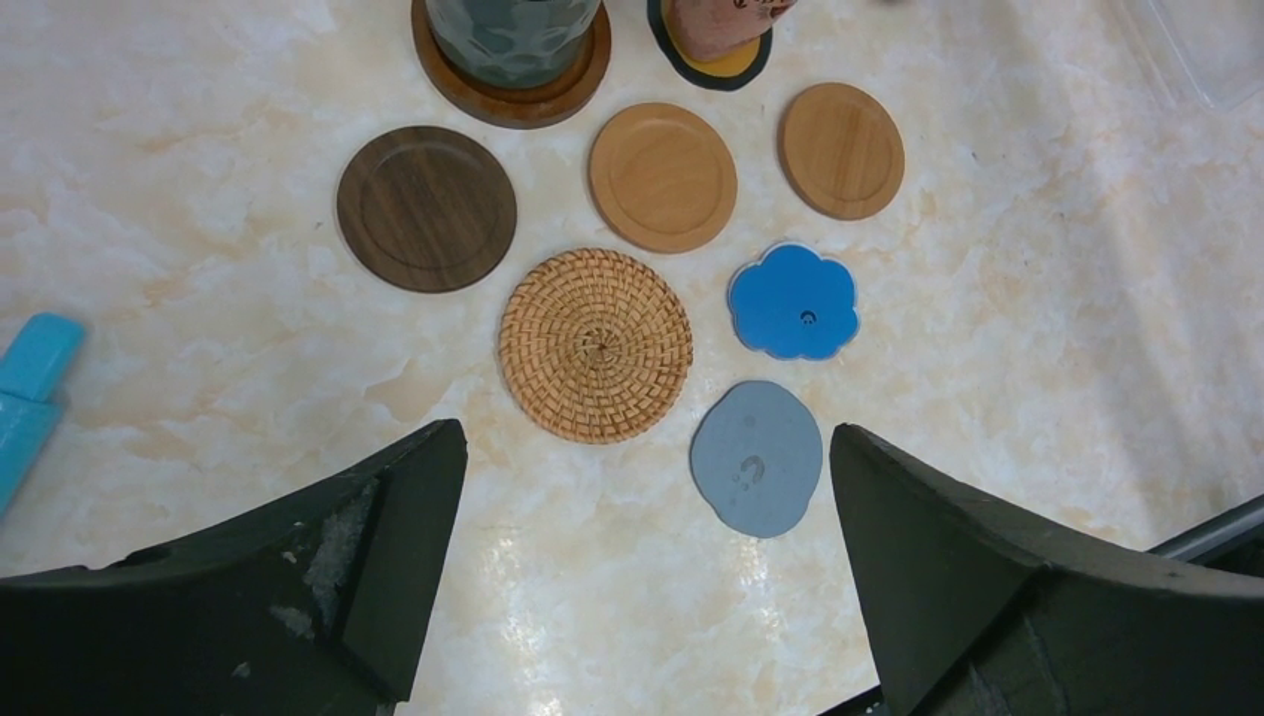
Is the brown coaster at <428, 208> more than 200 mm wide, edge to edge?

No.

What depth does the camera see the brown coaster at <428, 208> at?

33.7 cm.

